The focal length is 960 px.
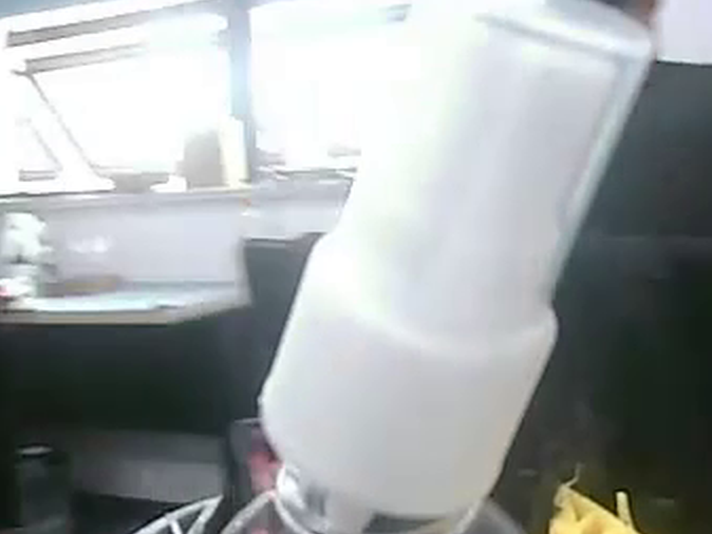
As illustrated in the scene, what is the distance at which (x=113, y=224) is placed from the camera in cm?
296.7

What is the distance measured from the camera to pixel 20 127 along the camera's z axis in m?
3.131

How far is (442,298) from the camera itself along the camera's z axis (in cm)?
8.6

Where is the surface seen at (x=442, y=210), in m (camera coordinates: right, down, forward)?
(0.008, -0.005, 0.084)

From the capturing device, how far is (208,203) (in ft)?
9.241

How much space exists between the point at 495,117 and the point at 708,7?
2.105m

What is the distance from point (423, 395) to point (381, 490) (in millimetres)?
11

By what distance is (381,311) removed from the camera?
0.087 m

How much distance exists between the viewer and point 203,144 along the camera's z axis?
2.831 m

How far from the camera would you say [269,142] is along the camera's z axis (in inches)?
107.47

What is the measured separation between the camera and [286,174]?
8.878 feet

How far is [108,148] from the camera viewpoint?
9.835 ft

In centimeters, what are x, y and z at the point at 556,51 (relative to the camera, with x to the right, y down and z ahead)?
(1.6, -1.7, 8.0)

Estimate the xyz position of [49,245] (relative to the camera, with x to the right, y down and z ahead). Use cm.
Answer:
(-97.1, -6.5, 308.0)
